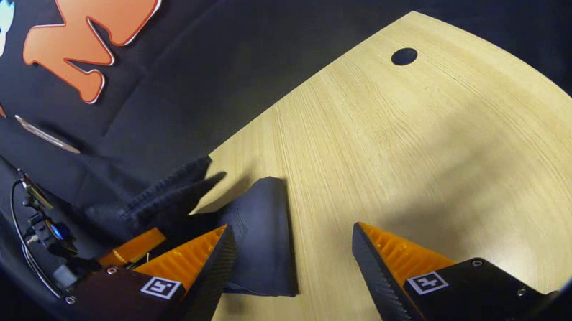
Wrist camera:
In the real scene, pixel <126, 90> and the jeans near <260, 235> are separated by 45.6 cm, point to point.
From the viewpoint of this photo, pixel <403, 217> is 24.8 cm away.
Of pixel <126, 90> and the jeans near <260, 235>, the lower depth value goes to the jeans near <260, 235>.
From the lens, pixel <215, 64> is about 42.4 cm away.
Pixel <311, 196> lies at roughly 36.5 cm from the camera.
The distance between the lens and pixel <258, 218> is 35.0 cm.
